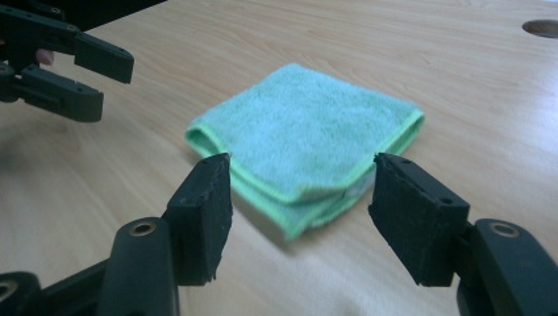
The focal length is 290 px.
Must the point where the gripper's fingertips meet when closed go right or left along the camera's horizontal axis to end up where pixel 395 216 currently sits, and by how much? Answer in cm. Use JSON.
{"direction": "right", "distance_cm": 2.7}

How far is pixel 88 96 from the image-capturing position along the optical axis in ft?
0.563

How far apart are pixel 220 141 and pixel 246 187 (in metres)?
0.041

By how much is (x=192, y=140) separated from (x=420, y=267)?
17.0 centimetres

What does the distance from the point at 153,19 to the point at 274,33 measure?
0.233 meters

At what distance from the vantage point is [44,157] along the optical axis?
9.64 inches

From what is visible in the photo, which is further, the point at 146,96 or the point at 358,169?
the point at 146,96

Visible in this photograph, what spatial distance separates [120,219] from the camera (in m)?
0.190

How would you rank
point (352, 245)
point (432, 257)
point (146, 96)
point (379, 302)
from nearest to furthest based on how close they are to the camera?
point (432, 257) → point (379, 302) → point (352, 245) → point (146, 96)

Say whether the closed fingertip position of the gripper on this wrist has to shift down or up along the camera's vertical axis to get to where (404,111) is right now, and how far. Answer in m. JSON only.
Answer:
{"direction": "up", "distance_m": 0.040}

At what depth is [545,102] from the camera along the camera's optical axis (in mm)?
225

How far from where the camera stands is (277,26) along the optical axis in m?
0.387

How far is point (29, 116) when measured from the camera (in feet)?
0.967

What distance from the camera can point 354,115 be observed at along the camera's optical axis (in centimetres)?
20.7

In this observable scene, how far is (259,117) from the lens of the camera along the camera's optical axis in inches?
8.54

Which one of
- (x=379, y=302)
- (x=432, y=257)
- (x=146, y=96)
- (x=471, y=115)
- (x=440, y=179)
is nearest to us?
(x=432, y=257)

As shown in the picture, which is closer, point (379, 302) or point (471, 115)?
point (379, 302)

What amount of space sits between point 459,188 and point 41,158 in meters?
0.324

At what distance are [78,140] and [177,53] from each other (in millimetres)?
166

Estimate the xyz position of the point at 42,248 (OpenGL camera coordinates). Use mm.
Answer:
(-150, -58, -181)

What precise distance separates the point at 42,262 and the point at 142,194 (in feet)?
0.222

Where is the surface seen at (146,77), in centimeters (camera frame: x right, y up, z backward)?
(-15.1, 9.2, -32.7)

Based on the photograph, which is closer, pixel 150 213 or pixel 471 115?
pixel 150 213

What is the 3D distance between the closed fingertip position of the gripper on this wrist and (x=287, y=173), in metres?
0.064

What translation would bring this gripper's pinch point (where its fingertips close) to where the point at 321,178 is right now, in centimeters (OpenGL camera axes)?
(1.7, -0.6, -6.0)

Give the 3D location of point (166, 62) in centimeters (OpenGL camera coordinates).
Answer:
(-13.7, 11.6, -34.8)

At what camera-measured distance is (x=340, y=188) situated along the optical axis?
0.537 ft
